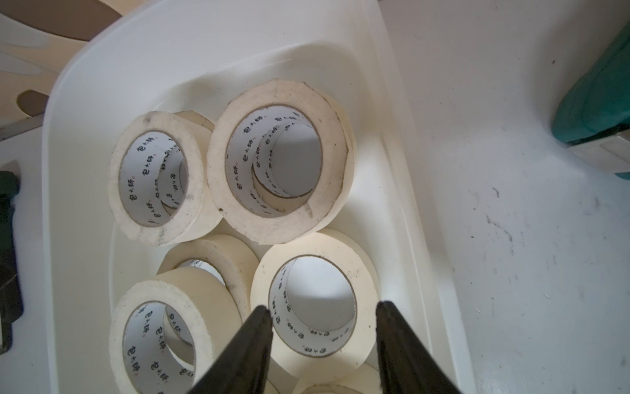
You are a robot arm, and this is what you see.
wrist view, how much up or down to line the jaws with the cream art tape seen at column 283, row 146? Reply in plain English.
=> Roughly 24 mm up.
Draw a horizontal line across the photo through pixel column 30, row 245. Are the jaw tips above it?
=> No.
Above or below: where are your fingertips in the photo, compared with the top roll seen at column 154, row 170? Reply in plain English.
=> In the photo, the fingertips are below the top roll seen at column 154, row 170.
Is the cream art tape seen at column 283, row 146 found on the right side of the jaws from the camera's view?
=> no
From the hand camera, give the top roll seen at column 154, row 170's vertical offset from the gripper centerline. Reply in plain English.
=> 4 mm up in the wrist view.
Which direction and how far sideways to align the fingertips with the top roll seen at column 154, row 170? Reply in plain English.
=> From here, 177 mm left.
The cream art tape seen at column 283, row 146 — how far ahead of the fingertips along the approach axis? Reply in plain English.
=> About 171 mm along the axis.
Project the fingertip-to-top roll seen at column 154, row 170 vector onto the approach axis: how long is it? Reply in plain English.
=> Close to 157 mm.
